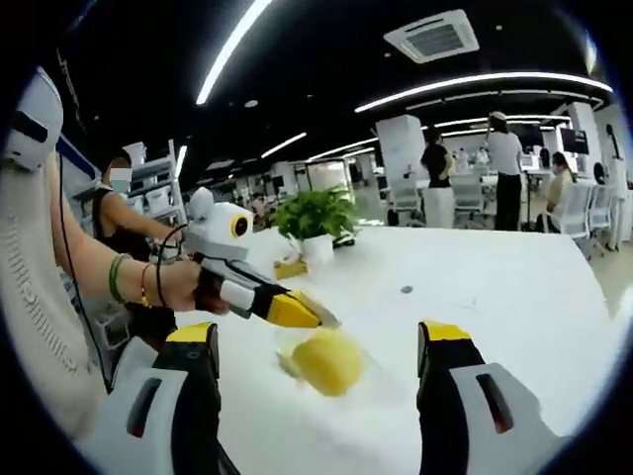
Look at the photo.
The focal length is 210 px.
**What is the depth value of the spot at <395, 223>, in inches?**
About 150.5 in.

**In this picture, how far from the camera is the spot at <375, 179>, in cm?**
About 541.5 cm.

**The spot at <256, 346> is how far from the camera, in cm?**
About 46.1 cm.

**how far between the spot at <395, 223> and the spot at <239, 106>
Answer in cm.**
About 368.1 cm.

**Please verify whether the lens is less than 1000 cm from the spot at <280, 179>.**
Yes.

